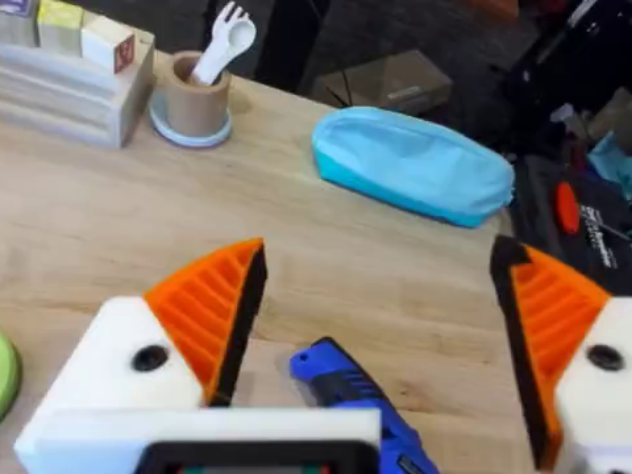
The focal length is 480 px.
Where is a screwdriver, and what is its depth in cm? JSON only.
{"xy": [353, 393], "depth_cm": 37.4}
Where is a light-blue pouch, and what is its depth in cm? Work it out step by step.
Pixel: (412, 163)
Edges: (313, 131), (511, 197)
Size in pixels = √((511 - 313)² + (197 - 131)²) = 209 px
Actual size ≈ 24.0 cm
Depth = focal length · actual size / size in pixels = 480 · 24.0 / 209 = 55.1 cm
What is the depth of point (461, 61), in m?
2.596
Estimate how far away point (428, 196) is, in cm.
53.9
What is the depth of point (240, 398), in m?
0.376
